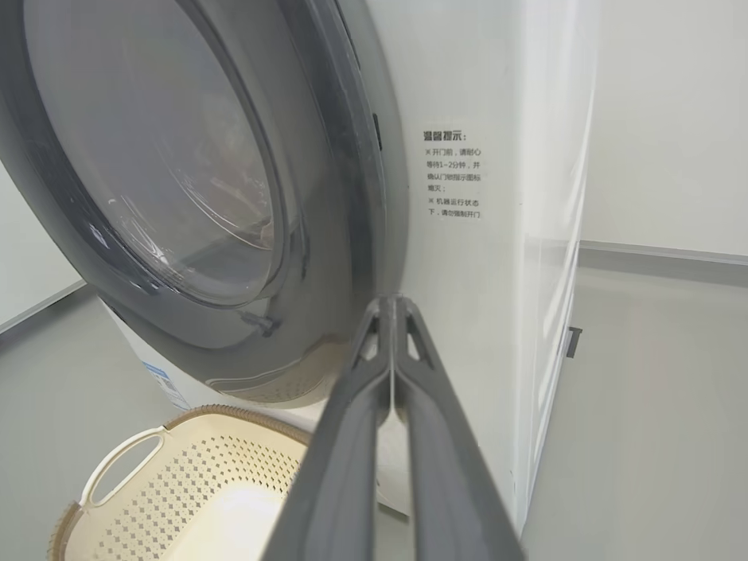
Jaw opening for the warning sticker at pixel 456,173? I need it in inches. 1.3 inches.
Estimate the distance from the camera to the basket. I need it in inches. 19.8 inches.
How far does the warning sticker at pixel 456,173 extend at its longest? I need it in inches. 1.9 inches.
